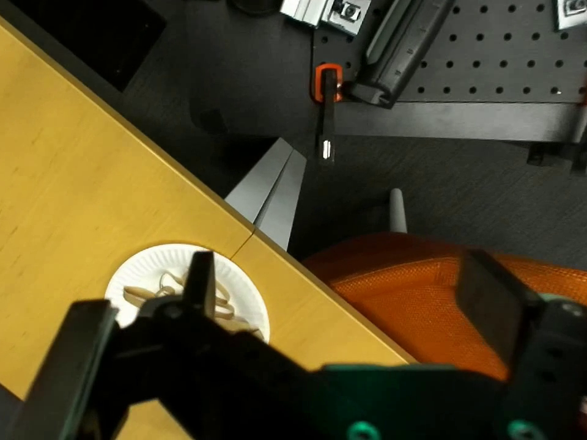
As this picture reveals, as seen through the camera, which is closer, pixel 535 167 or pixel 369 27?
pixel 369 27

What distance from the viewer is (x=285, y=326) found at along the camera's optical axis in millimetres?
587

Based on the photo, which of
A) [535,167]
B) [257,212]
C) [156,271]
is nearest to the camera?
[156,271]

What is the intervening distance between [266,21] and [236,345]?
0.450m

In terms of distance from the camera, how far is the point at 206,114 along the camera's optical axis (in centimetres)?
51.2

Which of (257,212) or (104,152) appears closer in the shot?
(104,152)

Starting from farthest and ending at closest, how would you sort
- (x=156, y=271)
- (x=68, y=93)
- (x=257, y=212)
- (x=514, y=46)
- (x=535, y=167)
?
(x=535, y=167) → (x=257, y=212) → (x=156, y=271) → (x=68, y=93) → (x=514, y=46)

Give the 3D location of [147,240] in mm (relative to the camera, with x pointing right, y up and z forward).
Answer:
(-189, -27, 568)

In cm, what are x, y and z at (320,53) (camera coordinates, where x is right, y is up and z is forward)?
(2.7, 17.5, 47.4)

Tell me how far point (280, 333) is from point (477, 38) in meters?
0.407

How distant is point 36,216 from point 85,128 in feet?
0.470

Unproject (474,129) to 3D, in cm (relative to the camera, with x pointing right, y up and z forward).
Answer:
(19.0, 9.6, 49.0)

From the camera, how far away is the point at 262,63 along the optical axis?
49.1cm

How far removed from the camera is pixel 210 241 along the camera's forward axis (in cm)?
56.0

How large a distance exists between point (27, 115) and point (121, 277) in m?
0.235

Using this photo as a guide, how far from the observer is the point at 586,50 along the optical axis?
45.4 cm

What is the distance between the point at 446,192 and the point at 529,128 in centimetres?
81.0

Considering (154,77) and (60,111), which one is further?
(154,77)

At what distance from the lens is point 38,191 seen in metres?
0.562

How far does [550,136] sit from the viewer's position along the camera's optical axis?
48.6 cm

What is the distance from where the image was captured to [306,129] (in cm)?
50.9

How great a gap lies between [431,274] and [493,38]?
12.51 inches

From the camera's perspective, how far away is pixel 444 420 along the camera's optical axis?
0.081m
